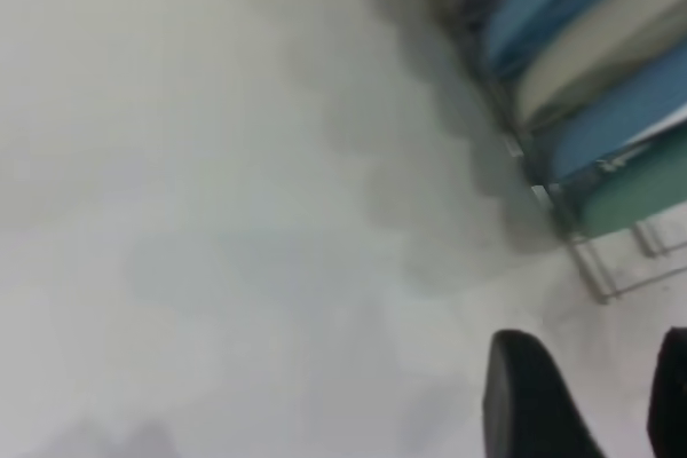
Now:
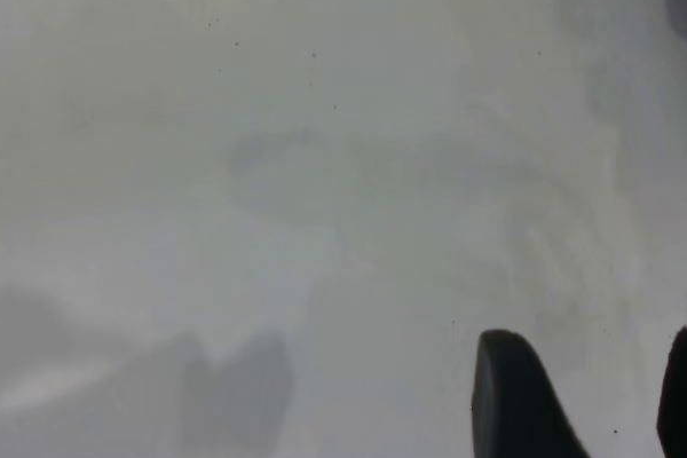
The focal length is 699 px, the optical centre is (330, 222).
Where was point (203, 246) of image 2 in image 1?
out of view
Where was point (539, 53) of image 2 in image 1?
[307, 165]
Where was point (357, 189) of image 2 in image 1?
[107, 342]
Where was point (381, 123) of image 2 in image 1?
[132, 265]
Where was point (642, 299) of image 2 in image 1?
[443, 392]
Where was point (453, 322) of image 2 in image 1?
out of view
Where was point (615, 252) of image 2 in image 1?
[408, 350]
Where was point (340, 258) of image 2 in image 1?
[89, 425]
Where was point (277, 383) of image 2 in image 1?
out of view
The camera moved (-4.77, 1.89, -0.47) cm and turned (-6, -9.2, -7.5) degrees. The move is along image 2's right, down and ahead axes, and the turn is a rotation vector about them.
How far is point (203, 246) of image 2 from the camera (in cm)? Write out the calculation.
Same point in image 1: out of view, so can't triangulate
Estimated depth ≈ 21.1 cm
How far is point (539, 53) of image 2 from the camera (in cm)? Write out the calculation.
Same point in image 1: (307, 165)
Lens distortion: small
With the camera's turn undone = (307, 165) rotated by (6, 9.2, 7.5) degrees = (433, 95)
Parallax in x = 433 - 539 = -106 px
Pixels from centre = 433 - 330 = 103 px
Depth = (focal length · move right - pixels from centre · move ahead) / parallax = (699 · (-4.77) - 103 · (-0.47)) / (-106) = (-3334.23 - (-48.41)) / (-106) = -3285.82 / (-106) = 31.0 cm
